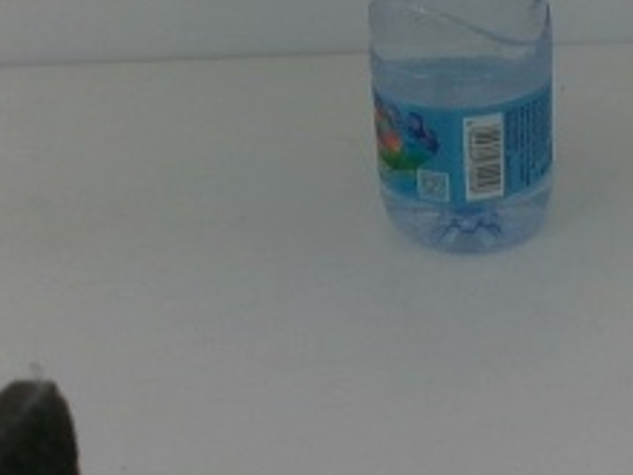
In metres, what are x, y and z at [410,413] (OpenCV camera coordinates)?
(0.029, 0.054, 0.403)

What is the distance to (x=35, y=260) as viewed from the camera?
0.500m

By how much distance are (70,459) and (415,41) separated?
33.4 cm

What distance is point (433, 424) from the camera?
398 millimetres

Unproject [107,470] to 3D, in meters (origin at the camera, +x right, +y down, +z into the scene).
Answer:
(-0.061, 0.068, 0.394)

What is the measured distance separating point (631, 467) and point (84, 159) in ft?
0.952

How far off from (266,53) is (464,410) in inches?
11.74

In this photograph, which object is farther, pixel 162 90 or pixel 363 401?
pixel 162 90

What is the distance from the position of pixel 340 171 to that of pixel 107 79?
15.7 centimetres

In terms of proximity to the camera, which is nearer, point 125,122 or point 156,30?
point 125,122

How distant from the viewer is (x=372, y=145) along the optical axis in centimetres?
56.0

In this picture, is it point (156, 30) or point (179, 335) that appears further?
point (156, 30)

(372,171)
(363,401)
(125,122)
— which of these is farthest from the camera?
(125,122)

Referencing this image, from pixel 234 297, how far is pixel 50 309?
0.064m

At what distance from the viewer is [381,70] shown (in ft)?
1.493

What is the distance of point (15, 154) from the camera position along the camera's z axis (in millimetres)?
576

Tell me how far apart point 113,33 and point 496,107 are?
27.7cm

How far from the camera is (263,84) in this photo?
0.624 m

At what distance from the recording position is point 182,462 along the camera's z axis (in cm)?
39.5

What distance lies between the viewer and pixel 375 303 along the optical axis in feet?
1.499

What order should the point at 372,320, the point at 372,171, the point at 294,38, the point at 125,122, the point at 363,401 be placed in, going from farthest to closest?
the point at 294,38 > the point at 125,122 > the point at 372,171 > the point at 372,320 > the point at 363,401

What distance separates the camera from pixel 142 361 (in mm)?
439

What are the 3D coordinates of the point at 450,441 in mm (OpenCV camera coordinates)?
(40, 60, 391)
